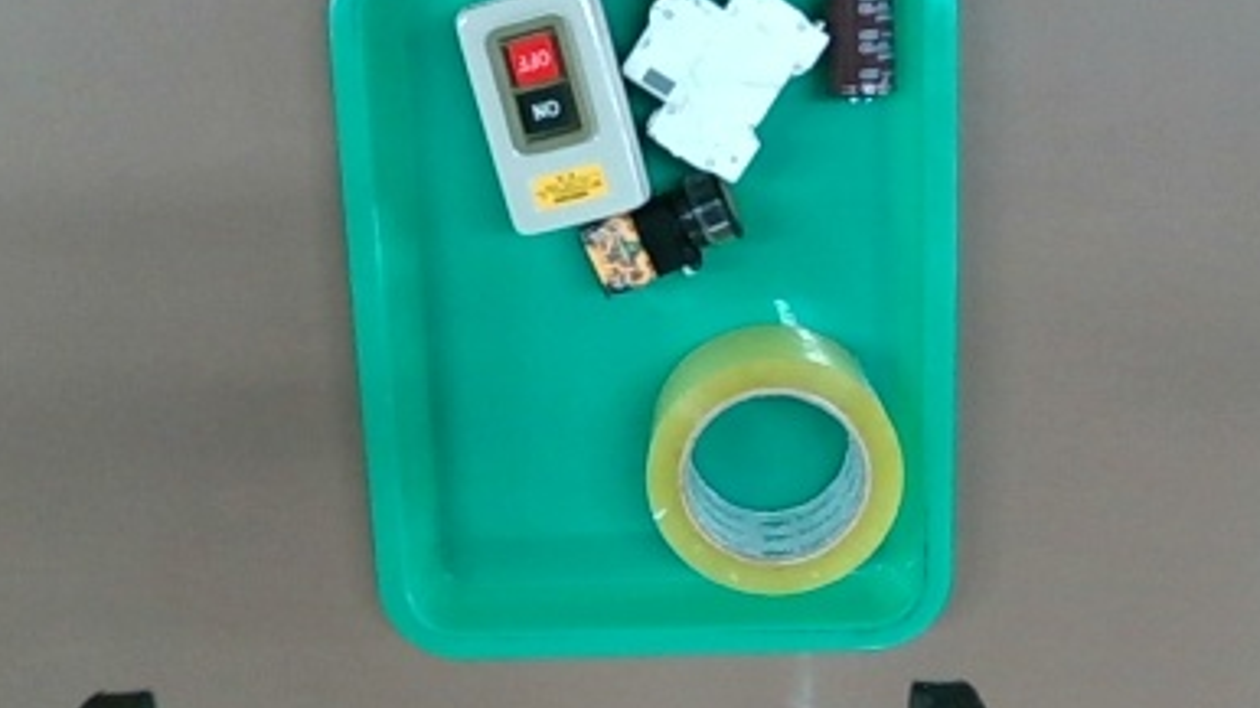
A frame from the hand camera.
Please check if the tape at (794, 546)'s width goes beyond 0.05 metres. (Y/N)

Y.

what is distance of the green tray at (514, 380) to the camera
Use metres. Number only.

0.592

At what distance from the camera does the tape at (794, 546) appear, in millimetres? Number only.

567

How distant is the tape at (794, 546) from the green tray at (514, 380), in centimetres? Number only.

14.9

